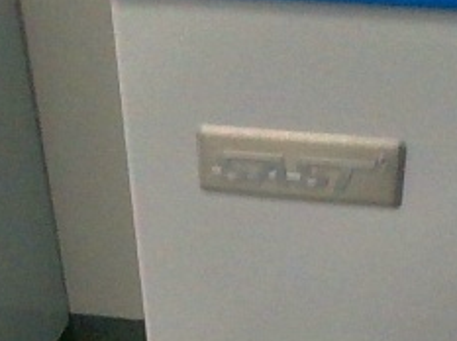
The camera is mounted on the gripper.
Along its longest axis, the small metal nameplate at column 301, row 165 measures 73 millimeters.
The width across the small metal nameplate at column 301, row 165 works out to 26 millimeters.
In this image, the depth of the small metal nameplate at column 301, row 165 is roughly 278 millimeters.
